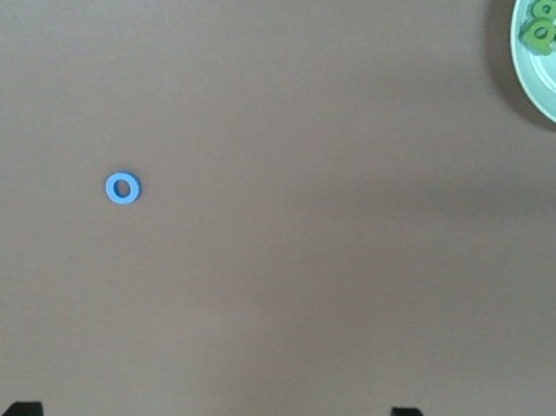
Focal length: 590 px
[request] is the point at x=347, y=230 further away than 10 inches from cam
Answer yes or no.
[reply] Yes.
[request] How far away from the viewer does the point at x=470, y=35 sit? Reply in plain English.
[reply] About 21.0 inches.
[request] Which is the closer of the two, the point at x=231, y=20 or the point at x=68, y=407? Reply in plain English.
[reply] I'd say the point at x=231, y=20.
[request] In this picture, how far from the camera is the point at x=182, y=3? Reply in plain English.
[reply] 20.6 inches or so.
[request] So how far away from us is the point at x=31, y=220 in this picture? Reply in plain English.
[reply] Looks like 23.0 inches.
[request] What distance is the point at x=161, y=307 from the camera at? Reply in plain English.
[reply] Maybe 24.3 inches.
